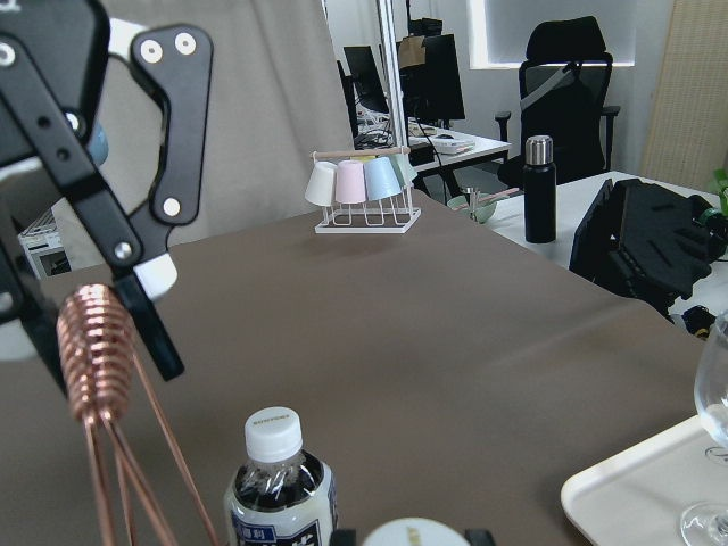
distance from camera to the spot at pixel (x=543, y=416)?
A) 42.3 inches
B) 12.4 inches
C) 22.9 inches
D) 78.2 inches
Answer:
C) 22.9 inches
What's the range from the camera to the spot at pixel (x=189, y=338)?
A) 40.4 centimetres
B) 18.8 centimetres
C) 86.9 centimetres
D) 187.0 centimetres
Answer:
C) 86.9 centimetres
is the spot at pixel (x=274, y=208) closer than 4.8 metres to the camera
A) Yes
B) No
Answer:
A) Yes
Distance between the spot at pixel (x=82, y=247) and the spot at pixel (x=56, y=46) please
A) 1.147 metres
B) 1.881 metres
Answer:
B) 1.881 metres
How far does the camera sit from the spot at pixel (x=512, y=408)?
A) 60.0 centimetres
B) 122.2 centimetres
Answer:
A) 60.0 centimetres
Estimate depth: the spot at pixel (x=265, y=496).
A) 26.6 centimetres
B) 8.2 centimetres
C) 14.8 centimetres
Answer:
A) 26.6 centimetres
